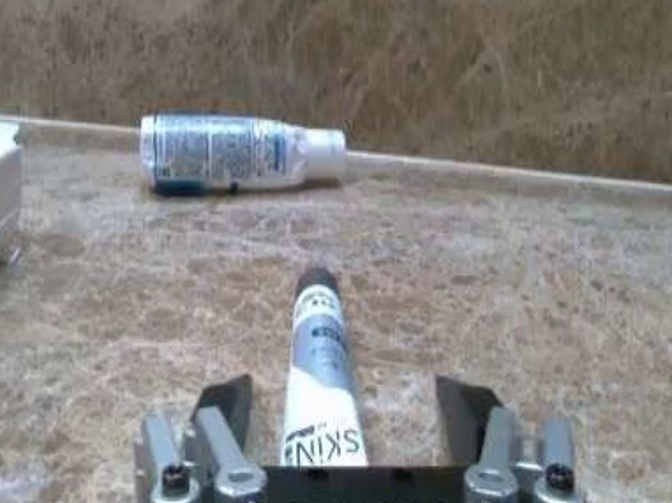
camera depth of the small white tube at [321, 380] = 22 cm
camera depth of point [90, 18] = 46 cm
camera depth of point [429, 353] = 27 cm
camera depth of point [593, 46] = 43 cm
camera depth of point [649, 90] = 44 cm
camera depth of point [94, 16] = 46 cm
